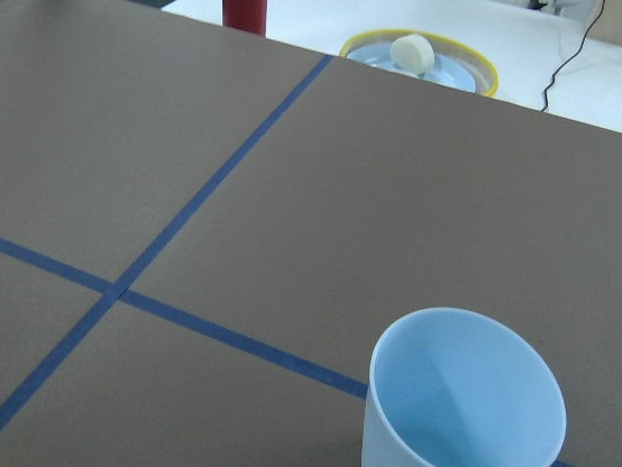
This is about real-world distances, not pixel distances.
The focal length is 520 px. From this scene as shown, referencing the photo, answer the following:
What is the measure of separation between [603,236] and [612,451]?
19.1 cm

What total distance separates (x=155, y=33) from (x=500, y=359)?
1.804ft

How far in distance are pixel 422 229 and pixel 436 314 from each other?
0.585 ft

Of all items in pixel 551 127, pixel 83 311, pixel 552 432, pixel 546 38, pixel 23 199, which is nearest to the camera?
pixel 552 432

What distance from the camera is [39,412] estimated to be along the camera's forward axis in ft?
0.882

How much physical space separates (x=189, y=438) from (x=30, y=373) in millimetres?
96

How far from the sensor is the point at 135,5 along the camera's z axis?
0.668 metres

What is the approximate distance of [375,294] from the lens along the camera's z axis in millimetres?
351

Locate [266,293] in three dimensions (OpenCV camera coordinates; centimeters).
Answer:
(-2.9, 3.9, 34.2)

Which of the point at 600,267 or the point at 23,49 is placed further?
the point at 23,49

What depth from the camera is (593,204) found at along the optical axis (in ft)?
1.471

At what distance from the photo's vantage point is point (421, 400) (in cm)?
26.6

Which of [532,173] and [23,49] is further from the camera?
[23,49]

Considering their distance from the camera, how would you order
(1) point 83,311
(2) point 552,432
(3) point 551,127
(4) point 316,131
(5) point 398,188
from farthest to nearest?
(3) point 551,127 > (4) point 316,131 > (5) point 398,188 > (1) point 83,311 > (2) point 552,432

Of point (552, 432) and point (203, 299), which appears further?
point (203, 299)

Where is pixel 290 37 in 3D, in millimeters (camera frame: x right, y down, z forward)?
(-36, -337, 895)

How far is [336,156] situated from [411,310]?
17.5cm

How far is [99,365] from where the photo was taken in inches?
11.50

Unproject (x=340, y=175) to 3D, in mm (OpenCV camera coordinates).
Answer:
(25, -49, 444)

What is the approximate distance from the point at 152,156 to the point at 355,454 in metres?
0.292

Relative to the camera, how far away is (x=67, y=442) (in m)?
0.259

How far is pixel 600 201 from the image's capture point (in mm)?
452

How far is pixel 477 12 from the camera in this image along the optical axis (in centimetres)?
106.8
